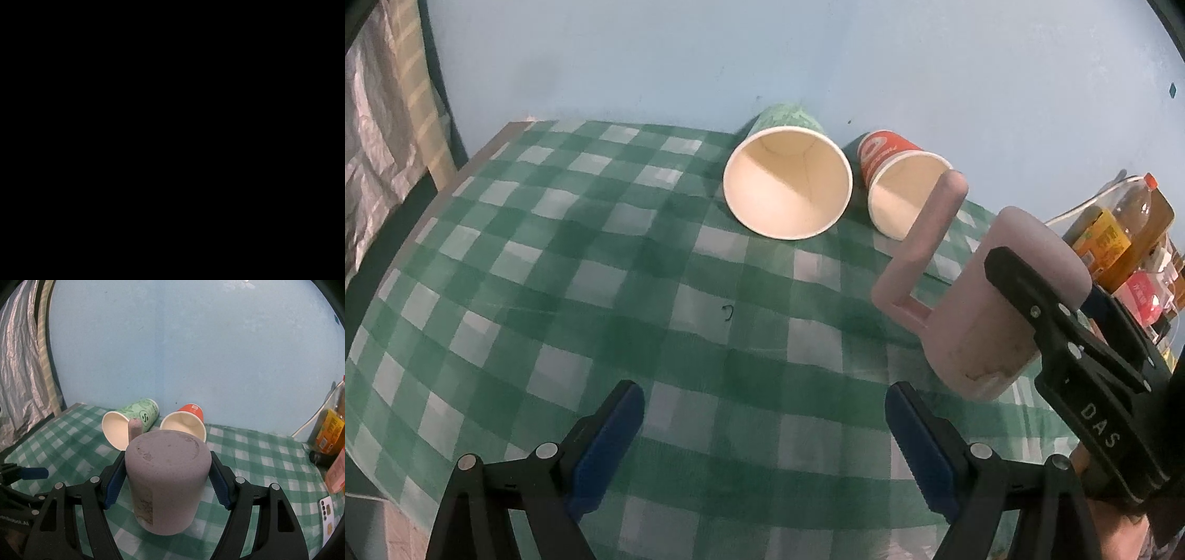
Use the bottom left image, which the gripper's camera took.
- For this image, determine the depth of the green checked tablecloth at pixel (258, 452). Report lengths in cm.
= 25.0
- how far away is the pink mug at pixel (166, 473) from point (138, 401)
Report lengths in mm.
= 244
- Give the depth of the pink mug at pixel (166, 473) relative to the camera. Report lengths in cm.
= 7.7
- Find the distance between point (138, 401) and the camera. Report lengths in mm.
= 300
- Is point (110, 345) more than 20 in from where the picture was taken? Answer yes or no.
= no
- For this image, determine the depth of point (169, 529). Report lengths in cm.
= 9.3
